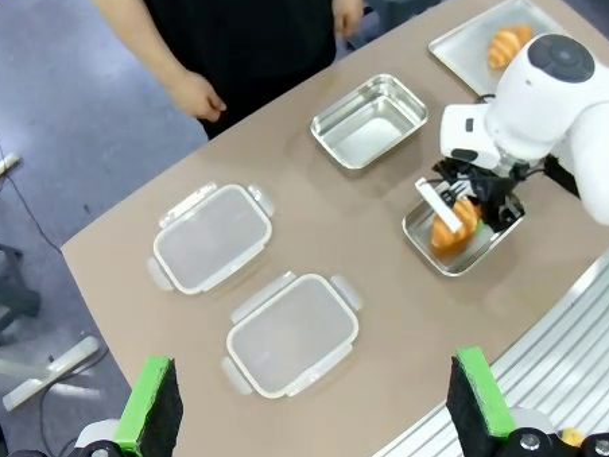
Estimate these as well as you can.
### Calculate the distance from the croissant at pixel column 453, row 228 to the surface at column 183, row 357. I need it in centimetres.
45.5

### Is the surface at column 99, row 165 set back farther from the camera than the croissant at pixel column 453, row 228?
Yes.

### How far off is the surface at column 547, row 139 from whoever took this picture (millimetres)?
473

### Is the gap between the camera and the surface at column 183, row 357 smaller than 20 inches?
No.

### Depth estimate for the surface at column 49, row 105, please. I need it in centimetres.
208.0

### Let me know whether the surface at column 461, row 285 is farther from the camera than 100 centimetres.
No.

